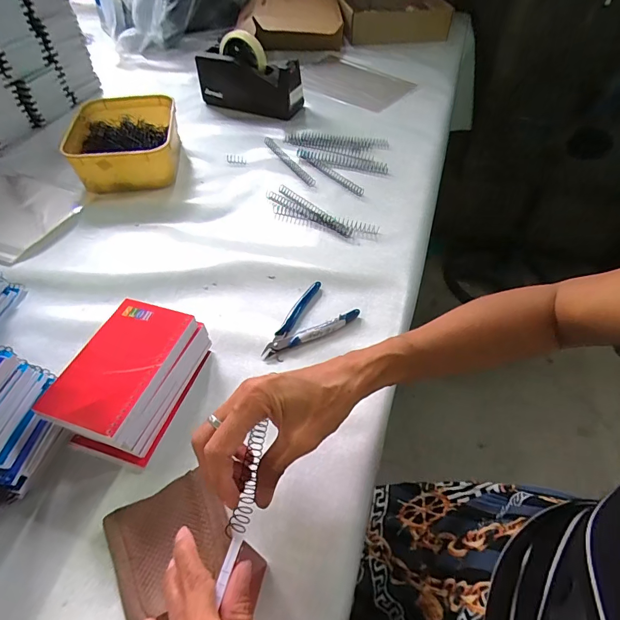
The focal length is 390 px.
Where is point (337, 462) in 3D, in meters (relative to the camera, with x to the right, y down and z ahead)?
(0.025, 0.136, 0.352)

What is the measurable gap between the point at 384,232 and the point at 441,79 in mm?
588

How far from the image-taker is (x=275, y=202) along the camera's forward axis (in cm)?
61.4

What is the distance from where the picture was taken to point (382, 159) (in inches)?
27.24

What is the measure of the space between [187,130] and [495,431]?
1211 millimetres

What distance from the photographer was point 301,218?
595 millimetres

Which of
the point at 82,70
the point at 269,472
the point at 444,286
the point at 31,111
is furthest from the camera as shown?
the point at 444,286

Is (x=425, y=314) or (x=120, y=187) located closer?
(x=120, y=187)

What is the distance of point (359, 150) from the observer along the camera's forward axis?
715 mm

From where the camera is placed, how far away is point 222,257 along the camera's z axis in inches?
21.16

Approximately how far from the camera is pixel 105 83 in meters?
1.077

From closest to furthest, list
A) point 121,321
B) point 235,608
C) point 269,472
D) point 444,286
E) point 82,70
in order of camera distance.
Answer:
point 235,608
point 269,472
point 121,321
point 82,70
point 444,286

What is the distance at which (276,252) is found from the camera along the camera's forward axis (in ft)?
1.800

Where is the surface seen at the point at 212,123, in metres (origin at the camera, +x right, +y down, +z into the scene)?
(-0.206, -0.394, 0.833)

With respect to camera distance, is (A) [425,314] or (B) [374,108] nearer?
(B) [374,108]

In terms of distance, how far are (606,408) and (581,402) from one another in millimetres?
79

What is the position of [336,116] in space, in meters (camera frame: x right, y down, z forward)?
(0.054, -0.399, 0.812)

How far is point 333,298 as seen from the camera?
483mm

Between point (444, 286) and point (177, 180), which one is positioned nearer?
point (177, 180)

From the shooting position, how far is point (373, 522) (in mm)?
516

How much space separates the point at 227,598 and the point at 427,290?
1.514 metres

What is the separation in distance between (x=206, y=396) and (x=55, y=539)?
0.539ft

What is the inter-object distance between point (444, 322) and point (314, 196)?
0.365 m
